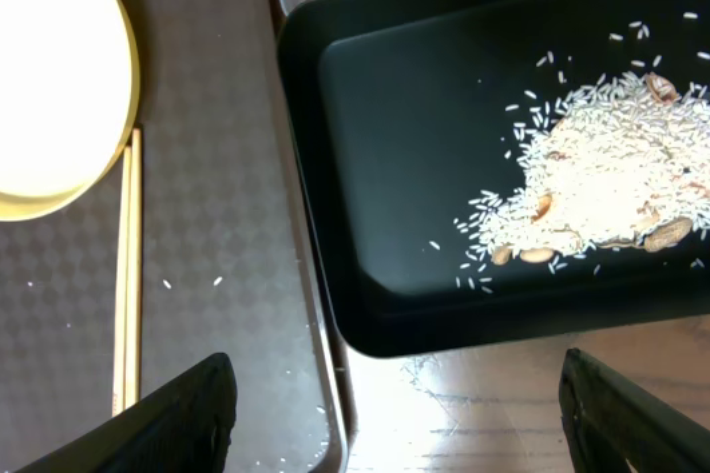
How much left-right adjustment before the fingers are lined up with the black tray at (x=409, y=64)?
right 1.0 cm
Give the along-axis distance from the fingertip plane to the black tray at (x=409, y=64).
approx. 18.9 cm
